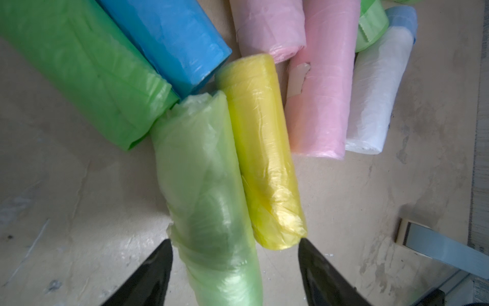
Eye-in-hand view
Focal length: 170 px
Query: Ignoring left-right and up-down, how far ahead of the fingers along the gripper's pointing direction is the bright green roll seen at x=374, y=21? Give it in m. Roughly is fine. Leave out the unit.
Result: 0.13
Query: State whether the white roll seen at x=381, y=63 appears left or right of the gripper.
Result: right
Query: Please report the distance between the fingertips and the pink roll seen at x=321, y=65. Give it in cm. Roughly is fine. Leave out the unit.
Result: 13
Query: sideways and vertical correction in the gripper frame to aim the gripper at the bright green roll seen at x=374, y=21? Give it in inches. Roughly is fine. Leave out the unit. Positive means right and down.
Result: 5, -5
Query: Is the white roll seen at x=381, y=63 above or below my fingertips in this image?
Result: above
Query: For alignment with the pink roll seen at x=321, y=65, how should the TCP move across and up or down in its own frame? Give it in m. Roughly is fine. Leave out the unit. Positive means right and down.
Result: 0.07, -0.08
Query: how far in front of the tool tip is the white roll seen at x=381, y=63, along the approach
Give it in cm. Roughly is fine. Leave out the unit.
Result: 13
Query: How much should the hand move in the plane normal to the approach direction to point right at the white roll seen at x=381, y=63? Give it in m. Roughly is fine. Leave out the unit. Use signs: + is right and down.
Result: 0.15, -0.08
